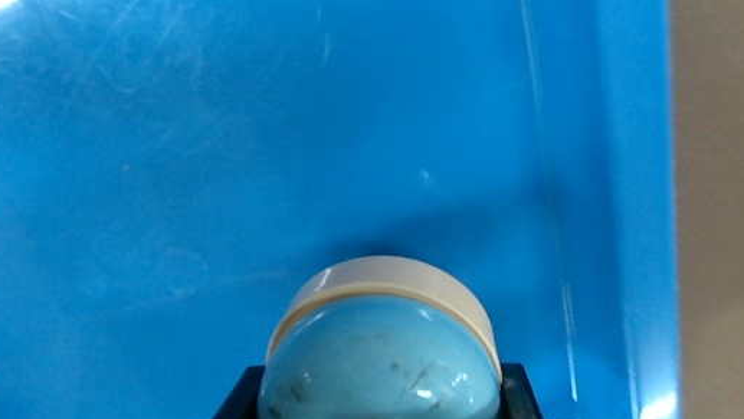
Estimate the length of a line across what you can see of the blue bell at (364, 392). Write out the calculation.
True size ≈ 5.4 cm
Edges: (259, 392), (500, 392)
Size in the image = 500 − 259 = 241 px
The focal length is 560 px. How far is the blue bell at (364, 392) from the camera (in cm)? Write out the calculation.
Distance = focal length × true size ÷ size in the image = 560 × 5.4 ÷ 241 = 12.5 cm
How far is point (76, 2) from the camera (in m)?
0.138
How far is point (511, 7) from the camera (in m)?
0.138
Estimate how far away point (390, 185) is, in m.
0.158
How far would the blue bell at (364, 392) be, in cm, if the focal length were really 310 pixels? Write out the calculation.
Distance = focal length × true size ÷ size in the image = 310 × 5.4 ÷ 241 = 6.9 cm
